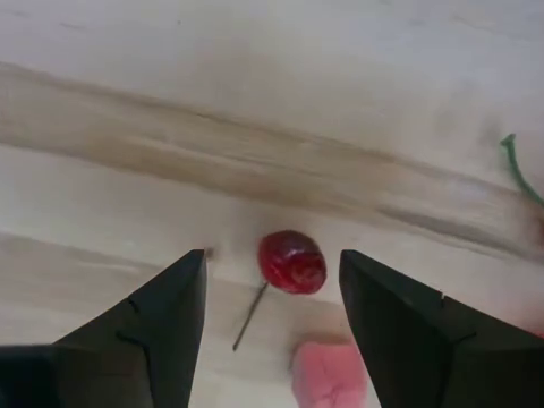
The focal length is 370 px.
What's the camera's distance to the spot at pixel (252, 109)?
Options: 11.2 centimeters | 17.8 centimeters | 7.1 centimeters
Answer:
11.2 centimeters
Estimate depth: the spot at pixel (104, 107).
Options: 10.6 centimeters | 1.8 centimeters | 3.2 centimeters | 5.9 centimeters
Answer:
10.6 centimeters
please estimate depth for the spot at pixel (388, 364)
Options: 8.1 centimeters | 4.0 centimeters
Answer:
8.1 centimeters
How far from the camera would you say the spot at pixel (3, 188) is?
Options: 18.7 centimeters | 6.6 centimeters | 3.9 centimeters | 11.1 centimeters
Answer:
11.1 centimeters
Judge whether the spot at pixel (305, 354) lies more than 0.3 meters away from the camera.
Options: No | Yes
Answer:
No
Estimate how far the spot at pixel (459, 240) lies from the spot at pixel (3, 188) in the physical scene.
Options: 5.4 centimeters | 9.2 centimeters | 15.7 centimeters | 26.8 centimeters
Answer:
15.7 centimeters
